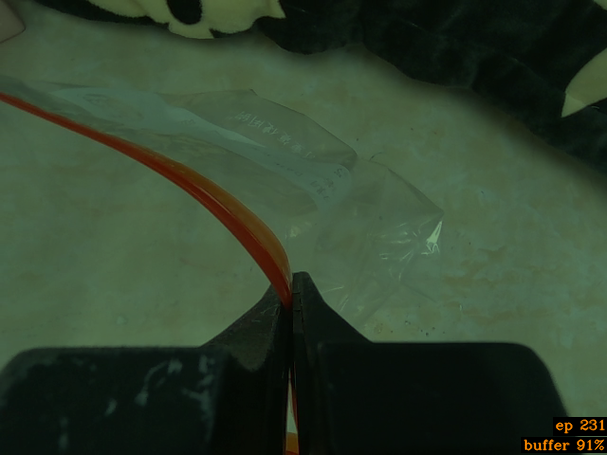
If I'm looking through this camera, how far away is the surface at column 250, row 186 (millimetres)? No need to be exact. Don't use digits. three hundred twenty-seven millimetres
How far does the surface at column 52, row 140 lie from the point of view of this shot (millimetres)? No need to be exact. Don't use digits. three hundred twelve millimetres
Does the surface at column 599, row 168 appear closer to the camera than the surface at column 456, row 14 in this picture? no
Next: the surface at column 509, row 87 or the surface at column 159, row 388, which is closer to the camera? the surface at column 159, row 388
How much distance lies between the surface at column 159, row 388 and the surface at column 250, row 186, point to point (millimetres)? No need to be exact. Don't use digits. three hundred two millimetres
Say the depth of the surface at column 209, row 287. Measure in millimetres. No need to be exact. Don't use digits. three hundred eight millimetres
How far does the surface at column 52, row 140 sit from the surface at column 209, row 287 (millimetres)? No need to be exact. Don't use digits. one hundred eighty-three millimetres
